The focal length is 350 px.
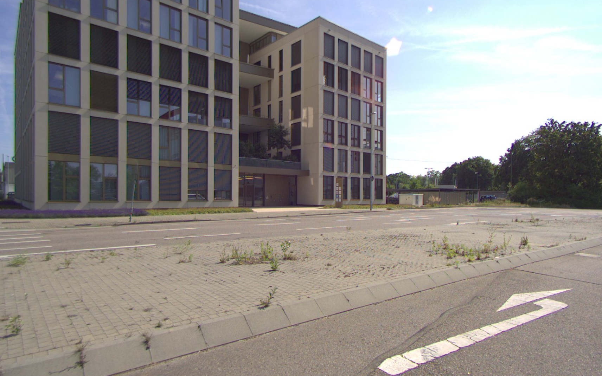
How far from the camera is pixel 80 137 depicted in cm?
2635

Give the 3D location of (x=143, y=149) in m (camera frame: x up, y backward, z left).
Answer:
(3.20, -29.64, 13.68)

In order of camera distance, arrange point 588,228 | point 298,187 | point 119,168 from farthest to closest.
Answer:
point 298,187 > point 119,168 > point 588,228

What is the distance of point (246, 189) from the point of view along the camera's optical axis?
51.5 metres

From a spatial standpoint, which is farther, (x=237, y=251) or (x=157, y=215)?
(x=157, y=215)

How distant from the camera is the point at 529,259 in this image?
784cm

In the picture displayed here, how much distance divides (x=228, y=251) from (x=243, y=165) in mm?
31779

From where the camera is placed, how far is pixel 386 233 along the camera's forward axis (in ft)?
35.3

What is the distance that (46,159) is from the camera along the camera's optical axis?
25181 mm

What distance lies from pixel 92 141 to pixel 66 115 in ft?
8.17

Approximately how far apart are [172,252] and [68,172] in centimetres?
2449

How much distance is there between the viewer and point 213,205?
31.8m

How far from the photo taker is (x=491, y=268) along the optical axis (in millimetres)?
6837

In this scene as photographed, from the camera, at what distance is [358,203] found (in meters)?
43.0

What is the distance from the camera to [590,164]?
59.7 m

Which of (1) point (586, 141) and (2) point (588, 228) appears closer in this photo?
(2) point (588, 228)

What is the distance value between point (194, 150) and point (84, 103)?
9646mm

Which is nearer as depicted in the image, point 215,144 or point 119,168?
point 119,168

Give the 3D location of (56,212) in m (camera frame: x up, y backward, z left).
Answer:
(-1.52, -22.03, 15.98)

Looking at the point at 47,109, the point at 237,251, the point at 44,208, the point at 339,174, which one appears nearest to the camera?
the point at 237,251

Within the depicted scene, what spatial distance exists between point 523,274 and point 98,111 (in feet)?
98.2

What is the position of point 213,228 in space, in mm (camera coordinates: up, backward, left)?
(-1544, -13709, 3487)

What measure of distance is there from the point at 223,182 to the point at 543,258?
30.1 m
